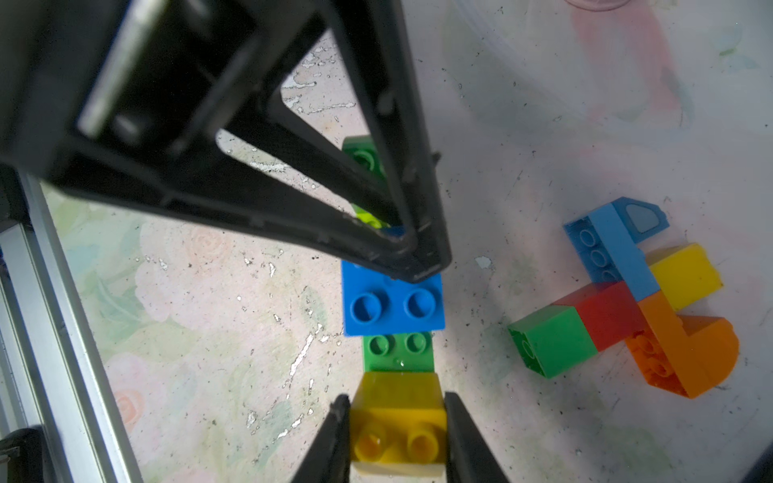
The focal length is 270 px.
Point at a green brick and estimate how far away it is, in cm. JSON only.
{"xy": [397, 356], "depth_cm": 10.3}
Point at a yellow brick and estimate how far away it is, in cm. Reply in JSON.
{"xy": [397, 422], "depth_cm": 8.2}
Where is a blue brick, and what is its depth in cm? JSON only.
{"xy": [393, 308], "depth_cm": 8.4}
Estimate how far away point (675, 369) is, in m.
0.180
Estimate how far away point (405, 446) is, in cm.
8.1
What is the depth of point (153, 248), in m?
0.231
